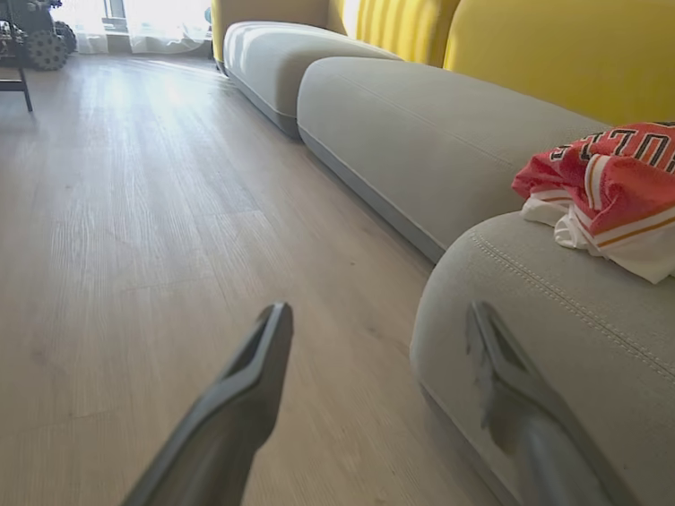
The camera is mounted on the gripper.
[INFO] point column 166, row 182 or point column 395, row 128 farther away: point column 166, row 182
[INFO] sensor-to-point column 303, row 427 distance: 67.2 cm
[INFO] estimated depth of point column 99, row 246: 108.7 cm
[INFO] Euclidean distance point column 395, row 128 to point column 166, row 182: 76.5 cm
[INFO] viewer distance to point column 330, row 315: 90.9 cm
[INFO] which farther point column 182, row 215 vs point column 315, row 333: point column 182, row 215
